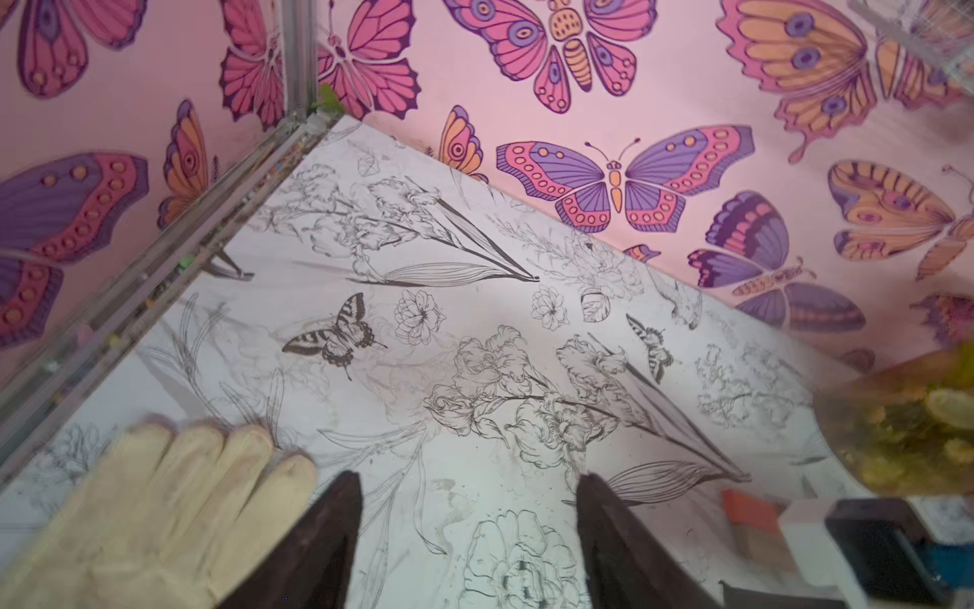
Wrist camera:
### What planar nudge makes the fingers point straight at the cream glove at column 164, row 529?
19.5 cm left and 13.2 cm down.

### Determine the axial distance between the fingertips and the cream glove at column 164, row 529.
6.9 cm.

